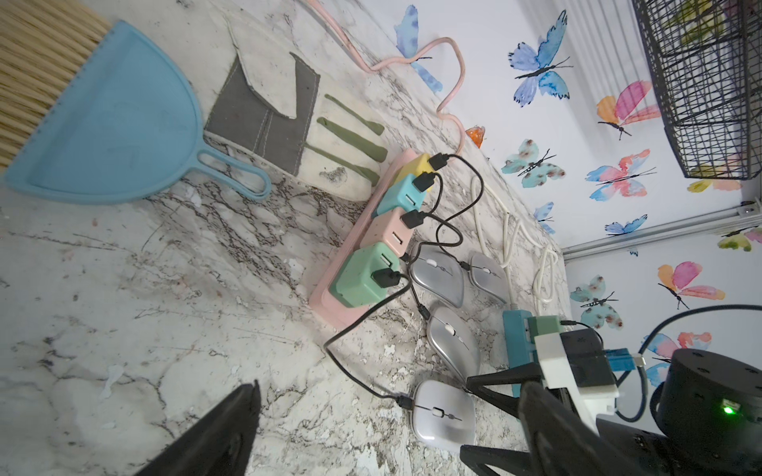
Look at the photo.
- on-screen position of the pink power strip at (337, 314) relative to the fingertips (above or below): above
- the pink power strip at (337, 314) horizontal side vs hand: left
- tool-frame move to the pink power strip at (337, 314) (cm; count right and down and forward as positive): (-3.8, 6.0, 10.8)
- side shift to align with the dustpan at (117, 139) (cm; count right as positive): -16.6
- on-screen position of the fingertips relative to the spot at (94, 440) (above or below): above
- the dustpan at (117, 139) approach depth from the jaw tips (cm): 11.3
